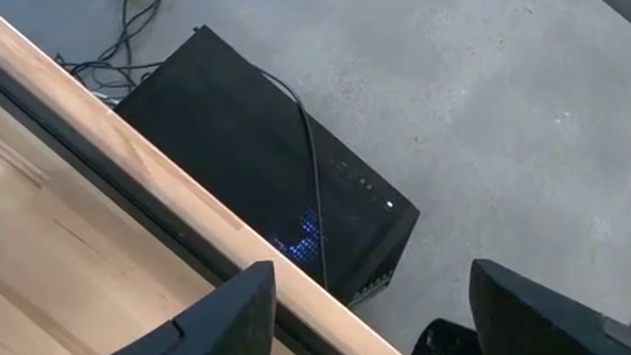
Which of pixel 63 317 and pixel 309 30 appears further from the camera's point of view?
pixel 309 30

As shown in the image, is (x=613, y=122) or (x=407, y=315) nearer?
(x=407, y=315)

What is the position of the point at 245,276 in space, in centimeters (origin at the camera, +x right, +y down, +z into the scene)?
(-1.5, 2.1, 9.6)

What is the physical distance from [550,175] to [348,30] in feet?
2.288

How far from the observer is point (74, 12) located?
1251 millimetres

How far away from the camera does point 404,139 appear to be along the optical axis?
125.2 cm

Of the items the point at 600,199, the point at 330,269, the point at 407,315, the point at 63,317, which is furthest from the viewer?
the point at 600,199

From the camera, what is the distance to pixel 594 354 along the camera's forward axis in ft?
0.198

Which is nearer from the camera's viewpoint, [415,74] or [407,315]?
[407,315]

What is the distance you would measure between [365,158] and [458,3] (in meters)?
0.554

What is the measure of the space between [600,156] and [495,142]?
320 mm

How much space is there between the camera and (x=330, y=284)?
67.4 centimetres

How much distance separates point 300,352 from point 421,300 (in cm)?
90.7

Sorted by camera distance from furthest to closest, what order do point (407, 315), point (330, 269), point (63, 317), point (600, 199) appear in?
point (600, 199), point (407, 315), point (330, 269), point (63, 317)

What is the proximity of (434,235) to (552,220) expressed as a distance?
1.129 ft

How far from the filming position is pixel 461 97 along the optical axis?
4.241ft

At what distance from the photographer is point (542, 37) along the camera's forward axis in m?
1.353

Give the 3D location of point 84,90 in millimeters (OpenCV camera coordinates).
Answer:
(-168, -63, 344)

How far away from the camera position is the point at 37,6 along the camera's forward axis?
1.246 m

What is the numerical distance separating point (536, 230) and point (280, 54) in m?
0.849

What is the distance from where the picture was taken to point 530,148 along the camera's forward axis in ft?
4.189

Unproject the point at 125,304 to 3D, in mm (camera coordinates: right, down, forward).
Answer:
(-131, 88, 320)

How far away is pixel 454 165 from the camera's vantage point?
124.7 cm
